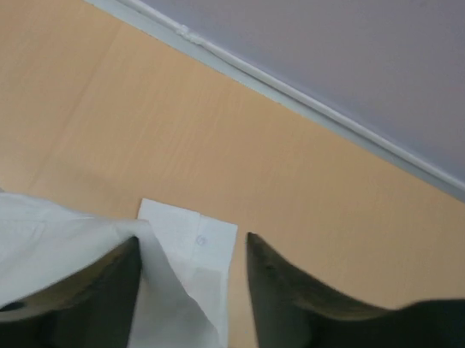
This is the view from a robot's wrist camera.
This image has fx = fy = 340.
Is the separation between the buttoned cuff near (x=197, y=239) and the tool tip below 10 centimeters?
no

